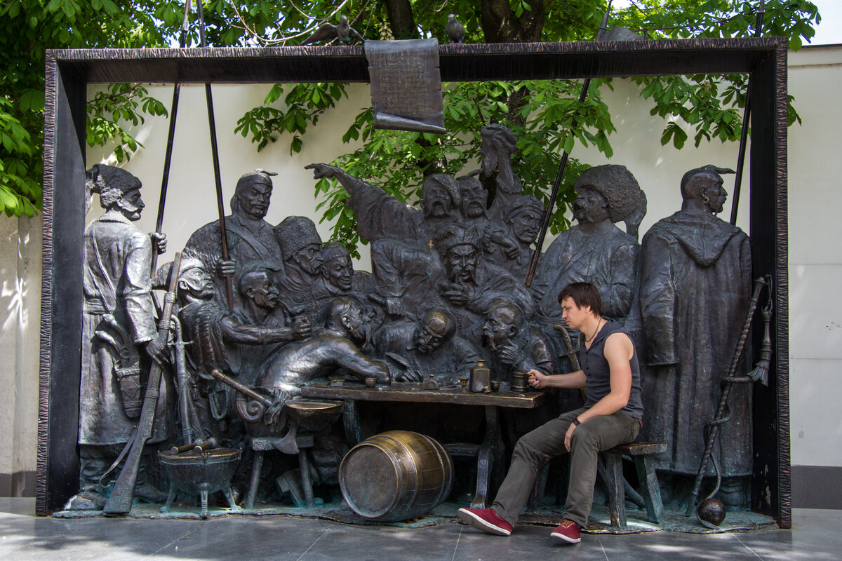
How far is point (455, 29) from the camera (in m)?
6.473
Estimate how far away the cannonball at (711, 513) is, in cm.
606.2
